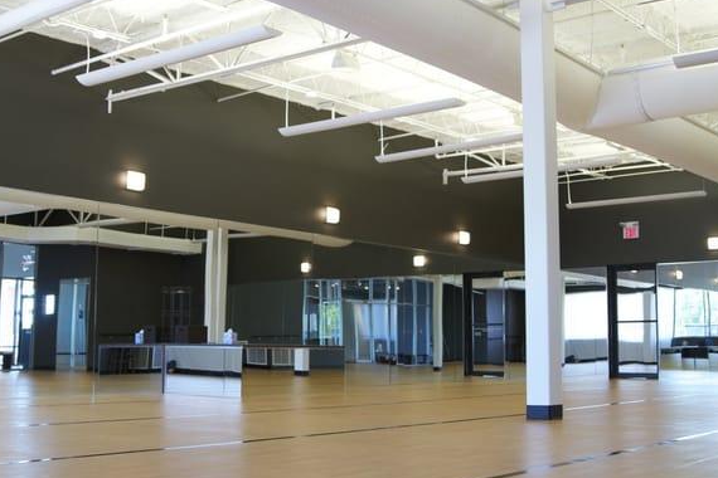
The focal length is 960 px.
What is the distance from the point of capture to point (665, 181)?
61.3 feet

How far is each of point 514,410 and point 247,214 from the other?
5.19 metres

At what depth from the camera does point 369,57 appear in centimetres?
1171

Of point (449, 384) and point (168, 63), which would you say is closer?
point (168, 63)

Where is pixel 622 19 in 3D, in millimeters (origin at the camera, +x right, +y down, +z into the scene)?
(3053, -2543, 11025)

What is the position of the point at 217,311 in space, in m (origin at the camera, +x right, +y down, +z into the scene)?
(-1.92, 0.98, 12.95)

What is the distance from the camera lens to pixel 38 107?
10.6 metres

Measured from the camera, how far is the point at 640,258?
62.2ft

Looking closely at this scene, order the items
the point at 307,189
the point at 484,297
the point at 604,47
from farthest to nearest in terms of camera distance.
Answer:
the point at 484,297, the point at 307,189, the point at 604,47

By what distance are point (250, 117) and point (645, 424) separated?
7.27m

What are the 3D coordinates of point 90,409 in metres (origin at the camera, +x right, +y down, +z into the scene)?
(-2.65, 1.68, 9.46)

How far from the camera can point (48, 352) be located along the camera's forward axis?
11067 mm

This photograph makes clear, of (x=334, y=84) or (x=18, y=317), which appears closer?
(x=18, y=317)

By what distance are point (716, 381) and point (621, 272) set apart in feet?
10.5

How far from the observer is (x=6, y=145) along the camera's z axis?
10.3m

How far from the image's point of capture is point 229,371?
1195cm

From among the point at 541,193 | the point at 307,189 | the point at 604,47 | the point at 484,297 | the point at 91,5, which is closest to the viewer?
the point at 541,193

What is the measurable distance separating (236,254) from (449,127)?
14.3 feet

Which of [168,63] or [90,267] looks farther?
[90,267]

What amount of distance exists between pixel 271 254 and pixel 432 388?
3.30 metres

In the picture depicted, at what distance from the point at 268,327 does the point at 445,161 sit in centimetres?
525

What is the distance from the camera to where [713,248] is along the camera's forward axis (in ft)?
59.7

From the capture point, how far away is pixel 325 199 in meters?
14.5
